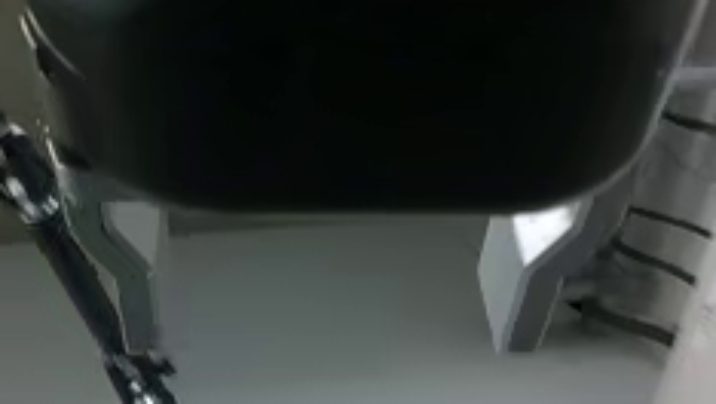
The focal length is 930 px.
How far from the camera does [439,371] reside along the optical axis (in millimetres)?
2109

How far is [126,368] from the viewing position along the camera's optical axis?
851 millimetres

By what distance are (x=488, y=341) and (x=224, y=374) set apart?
64.8 centimetres

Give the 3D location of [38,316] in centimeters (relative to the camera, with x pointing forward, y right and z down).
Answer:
(209.9, -74.5, 26.6)

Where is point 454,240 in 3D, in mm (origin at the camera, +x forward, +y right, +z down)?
(2708, 275, 111)

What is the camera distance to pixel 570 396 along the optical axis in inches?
81.79

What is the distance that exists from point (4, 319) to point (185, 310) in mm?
424

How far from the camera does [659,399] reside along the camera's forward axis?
1.862 m

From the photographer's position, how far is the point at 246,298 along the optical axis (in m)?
2.315

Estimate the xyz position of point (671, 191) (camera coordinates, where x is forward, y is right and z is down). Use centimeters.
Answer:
(214.0, 68.4, -1.9)

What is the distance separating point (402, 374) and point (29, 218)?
1446 mm

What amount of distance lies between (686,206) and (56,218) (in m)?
1.657

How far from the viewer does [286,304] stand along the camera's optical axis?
7.563 feet

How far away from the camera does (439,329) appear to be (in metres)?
2.280

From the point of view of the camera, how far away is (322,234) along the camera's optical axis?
8.775 ft

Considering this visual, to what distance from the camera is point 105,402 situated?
6.037 ft
